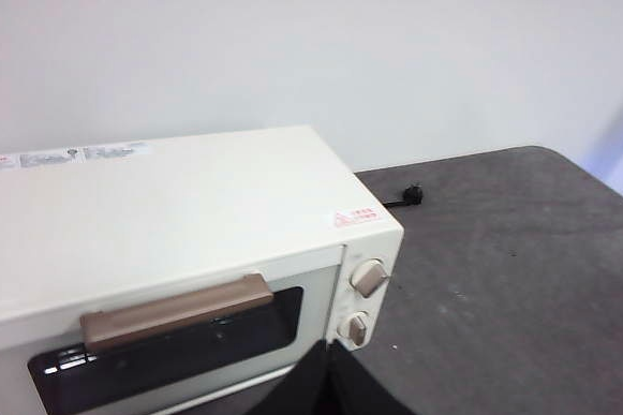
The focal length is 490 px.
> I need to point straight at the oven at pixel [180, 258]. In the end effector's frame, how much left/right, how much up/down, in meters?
Left: 0.11 meters; down: 0.06 meters
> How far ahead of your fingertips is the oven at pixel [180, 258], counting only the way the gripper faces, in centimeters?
25 centimeters
